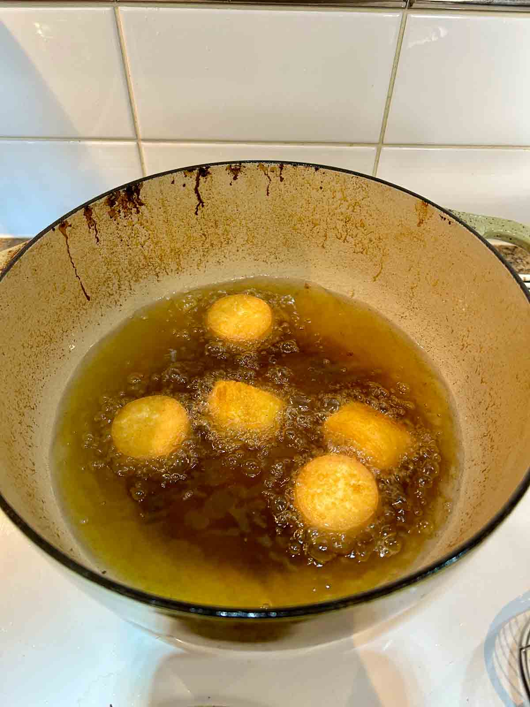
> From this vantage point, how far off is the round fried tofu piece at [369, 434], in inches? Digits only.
18.4
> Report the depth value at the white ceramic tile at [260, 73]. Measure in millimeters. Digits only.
526
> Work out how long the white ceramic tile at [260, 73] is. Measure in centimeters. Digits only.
16.6
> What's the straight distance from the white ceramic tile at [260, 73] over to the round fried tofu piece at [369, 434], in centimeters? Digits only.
24.4
